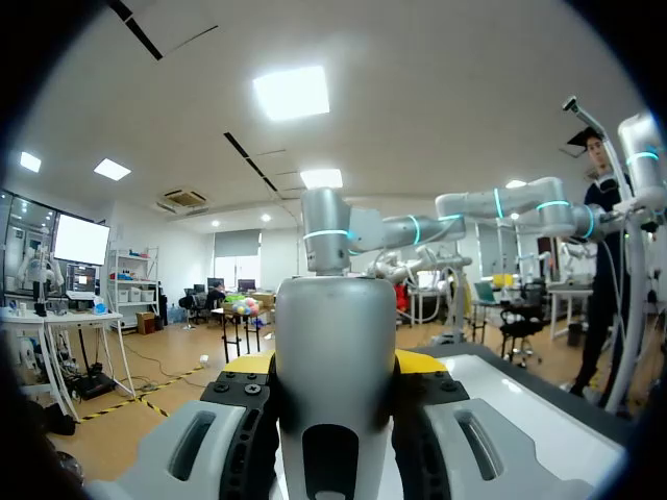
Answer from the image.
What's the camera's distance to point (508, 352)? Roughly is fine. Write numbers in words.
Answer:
six feet
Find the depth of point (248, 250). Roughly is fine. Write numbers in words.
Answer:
seventeen feet
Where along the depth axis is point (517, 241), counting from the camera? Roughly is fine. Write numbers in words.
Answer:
thirteen feet
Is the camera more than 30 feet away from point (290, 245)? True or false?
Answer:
false
